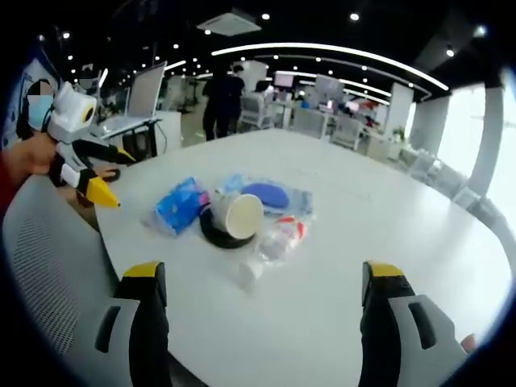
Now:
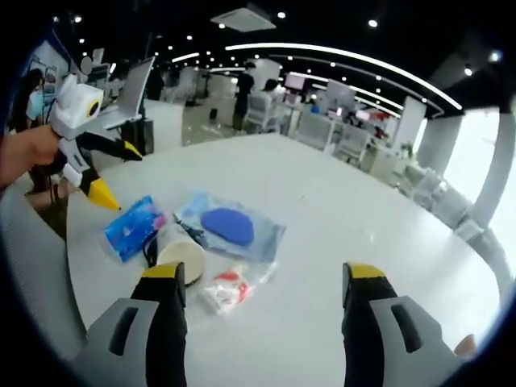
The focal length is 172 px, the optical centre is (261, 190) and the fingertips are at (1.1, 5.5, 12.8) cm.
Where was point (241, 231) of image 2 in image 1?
[278, 198]
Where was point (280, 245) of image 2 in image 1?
[310, 206]
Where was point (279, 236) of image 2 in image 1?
[309, 199]
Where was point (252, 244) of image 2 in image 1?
[290, 206]
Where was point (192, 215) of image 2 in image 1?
[232, 190]
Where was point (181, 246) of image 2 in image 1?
[246, 201]
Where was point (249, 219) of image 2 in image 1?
[281, 189]
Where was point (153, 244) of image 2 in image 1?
[204, 215]
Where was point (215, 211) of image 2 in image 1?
[252, 186]
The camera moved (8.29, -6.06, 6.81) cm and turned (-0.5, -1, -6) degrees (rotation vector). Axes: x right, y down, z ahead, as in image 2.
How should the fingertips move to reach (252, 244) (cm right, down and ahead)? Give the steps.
Same point in image 1: (290, 206)
Lens distortion: small
Without the rotation = (290, 206) rotated by (0.5, 1, 6) degrees = (291, 208)
Disparity in x = 291 − 252 = 39 px
Pixels from centre = 291 − 261 = 30 px
Depth = (focal length × move right − pixels from centre × move ahead) / disparity = (172 × 8.29 − 30 × 6.81) / 39 = (1425.88 − 204.3) / 39 = 1221.58 / 39 = 31.3 cm
Right of the camera ≈ -1.7 cm
Down from the camera ≈ 10.2 cm
Offset = (right, down, depth) − fingertips = (-1.7, 10.2, 31.3) − (1.1, 5.5, 12.8) = (-2.8, 4.7, 18.5) cm
If I closed now, would that point be between the fingertips? no
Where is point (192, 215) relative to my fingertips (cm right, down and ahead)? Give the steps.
Same point in image 1: (232, 190)
Lens distortion: too large to triangulate
Depth by eye ≈ 32.7 cm
Right of the camera ≈ -14.1 cm
Down from the camera ≈ 5.2 cm
Offset = (right, down, depth) − fingertips = (-14.1, 5.2, 32.7) − (1.1, 5.5, 12.8) = (-15.2, -0.3, 19.9) cm
If I closed now, would that point be between the fingertips? no
